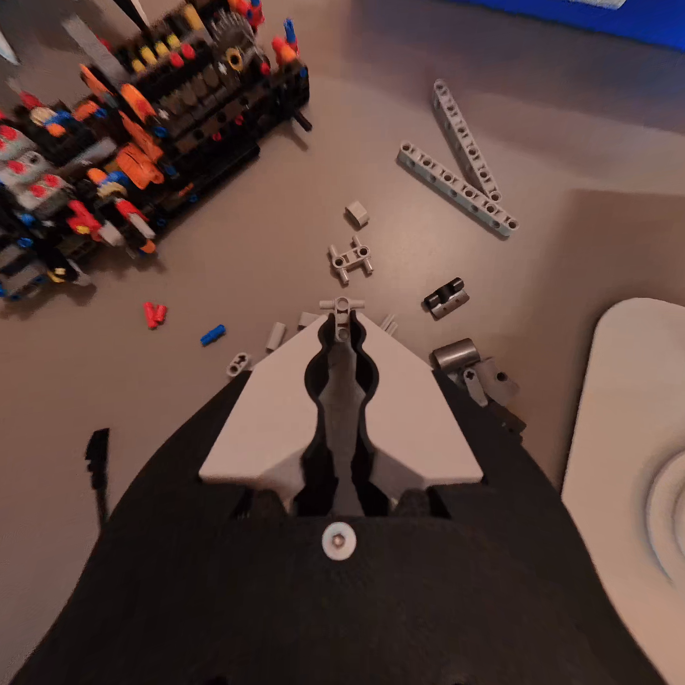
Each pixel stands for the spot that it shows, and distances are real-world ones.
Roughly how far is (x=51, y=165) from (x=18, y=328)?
9.9 cm

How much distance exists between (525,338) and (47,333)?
28.9cm

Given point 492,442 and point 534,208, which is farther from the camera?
point 534,208

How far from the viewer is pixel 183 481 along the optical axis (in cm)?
6.2

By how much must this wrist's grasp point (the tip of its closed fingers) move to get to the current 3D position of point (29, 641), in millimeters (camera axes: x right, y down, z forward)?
(-170, 177, 3)

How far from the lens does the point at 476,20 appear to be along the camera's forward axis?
0.19 m

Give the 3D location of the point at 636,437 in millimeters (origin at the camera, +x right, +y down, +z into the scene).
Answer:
(166, 54, 162)

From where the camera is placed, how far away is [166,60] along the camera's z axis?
0.499 feet

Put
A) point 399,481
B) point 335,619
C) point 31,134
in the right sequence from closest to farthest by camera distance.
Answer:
point 335,619
point 399,481
point 31,134

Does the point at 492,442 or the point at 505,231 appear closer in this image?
the point at 492,442

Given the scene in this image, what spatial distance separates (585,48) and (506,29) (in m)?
0.05

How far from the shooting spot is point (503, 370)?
171mm

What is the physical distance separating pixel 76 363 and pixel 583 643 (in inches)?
9.29

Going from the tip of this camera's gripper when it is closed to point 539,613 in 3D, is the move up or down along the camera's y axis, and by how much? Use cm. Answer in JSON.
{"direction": "down", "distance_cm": 5.4}

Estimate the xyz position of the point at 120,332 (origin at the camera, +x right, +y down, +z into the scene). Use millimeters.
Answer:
(-135, -6, 175)

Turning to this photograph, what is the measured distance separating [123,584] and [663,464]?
9.64 inches

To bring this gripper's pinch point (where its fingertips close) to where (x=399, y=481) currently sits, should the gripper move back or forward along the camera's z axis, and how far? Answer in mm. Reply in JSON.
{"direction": "back", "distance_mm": 84}

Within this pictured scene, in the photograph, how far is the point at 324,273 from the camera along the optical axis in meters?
0.18

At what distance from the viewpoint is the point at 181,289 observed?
177mm

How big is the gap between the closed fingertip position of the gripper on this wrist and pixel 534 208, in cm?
14.2

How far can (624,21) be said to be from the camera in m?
0.18

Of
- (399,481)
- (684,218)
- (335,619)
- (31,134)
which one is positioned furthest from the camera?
(684,218)

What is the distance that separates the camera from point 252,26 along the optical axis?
0.18 metres

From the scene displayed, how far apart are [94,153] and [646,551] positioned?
0.37 meters

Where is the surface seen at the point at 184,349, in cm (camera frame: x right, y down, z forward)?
(-9.5, 0.4, 17.4)

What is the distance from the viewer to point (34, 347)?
6.82 inches

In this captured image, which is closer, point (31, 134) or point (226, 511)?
point (226, 511)
